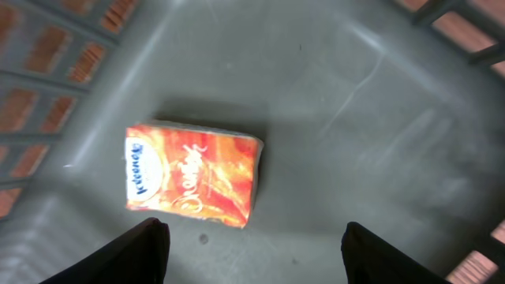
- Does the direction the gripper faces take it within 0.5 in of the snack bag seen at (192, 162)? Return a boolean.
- False
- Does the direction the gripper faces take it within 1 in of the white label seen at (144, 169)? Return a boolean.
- False
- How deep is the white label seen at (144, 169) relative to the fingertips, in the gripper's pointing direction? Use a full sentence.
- The along-axis distance from the fingertips to the white label seen at (144, 169) works out to 5.2 cm.
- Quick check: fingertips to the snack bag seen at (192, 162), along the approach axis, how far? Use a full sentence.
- Projected onto the approach axis, the distance from the fingertips to the snack bag seen at (192, 162) comes to 5.1 cm.
